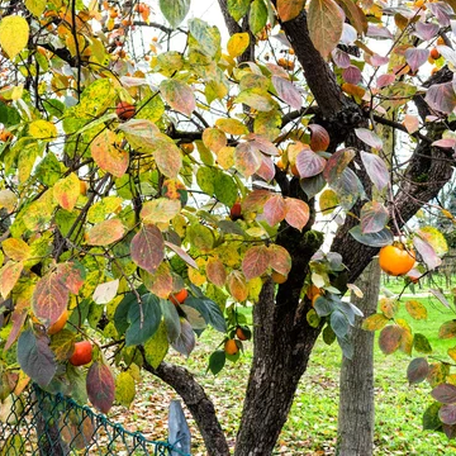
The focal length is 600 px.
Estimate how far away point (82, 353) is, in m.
1.23
